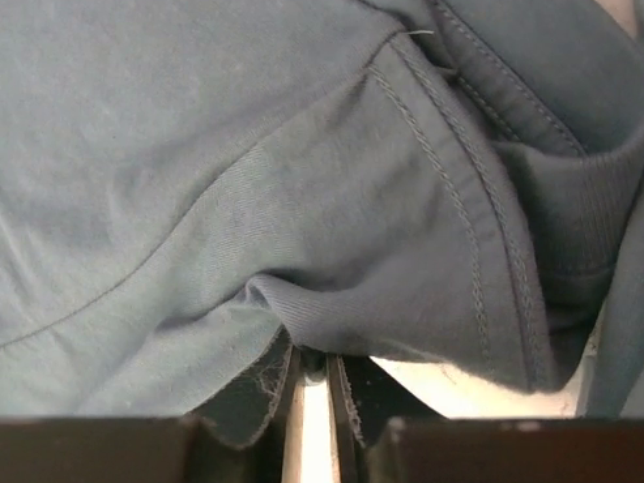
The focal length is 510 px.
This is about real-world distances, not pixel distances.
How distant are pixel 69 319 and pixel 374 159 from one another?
0.132 m

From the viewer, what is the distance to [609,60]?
0.374 feet

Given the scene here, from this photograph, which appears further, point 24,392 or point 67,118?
point 24,392

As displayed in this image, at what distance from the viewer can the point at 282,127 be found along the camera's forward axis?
0.454 ft

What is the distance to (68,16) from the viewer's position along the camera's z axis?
0.165 meters

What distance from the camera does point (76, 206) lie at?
17.9cm

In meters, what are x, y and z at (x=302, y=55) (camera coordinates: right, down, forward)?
(-0.005, -0.049, 0.136)

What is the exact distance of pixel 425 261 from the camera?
127mm

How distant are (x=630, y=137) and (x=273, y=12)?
0.093 m

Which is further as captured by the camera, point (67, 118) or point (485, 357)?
point (67, 118)

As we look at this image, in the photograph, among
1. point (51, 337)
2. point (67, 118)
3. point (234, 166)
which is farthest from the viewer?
point (51, 337)

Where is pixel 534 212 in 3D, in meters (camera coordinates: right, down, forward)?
(0.051, -0.007, 0.122)

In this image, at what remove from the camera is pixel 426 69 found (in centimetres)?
12.3

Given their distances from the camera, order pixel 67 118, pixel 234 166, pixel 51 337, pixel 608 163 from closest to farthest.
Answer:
pixel 608 163
pixel 234 166
pixel 67 118
pixel 51 337

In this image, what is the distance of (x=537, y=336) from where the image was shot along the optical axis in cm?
12.0

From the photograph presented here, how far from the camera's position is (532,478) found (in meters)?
0.031

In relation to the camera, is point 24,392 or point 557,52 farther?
point 24,392

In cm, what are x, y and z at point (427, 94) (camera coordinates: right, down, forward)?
(2.5, -3.5, 12.4)

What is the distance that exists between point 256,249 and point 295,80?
0.156 feet

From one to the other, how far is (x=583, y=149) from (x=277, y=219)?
77 mm

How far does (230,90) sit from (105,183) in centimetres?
5.9

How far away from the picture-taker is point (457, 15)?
0.409 feet

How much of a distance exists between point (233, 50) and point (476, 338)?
10.1cm
